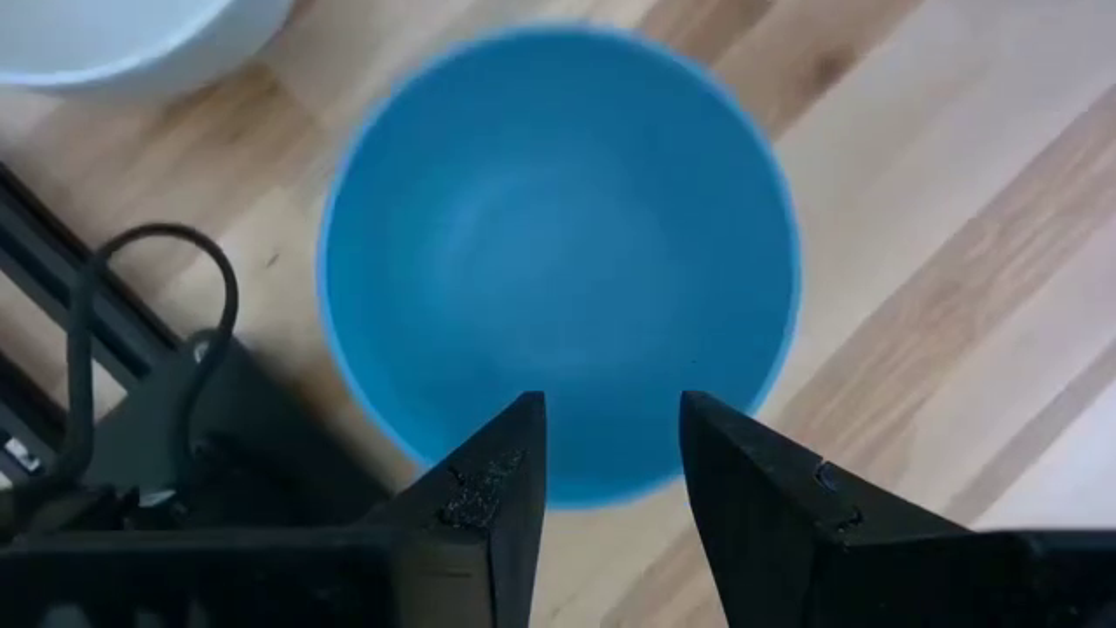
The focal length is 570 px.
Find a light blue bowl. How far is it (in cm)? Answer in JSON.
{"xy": [558, 262], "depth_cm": 24.7}
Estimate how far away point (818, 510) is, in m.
0.062
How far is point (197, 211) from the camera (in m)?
0.244
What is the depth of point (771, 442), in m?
0.082
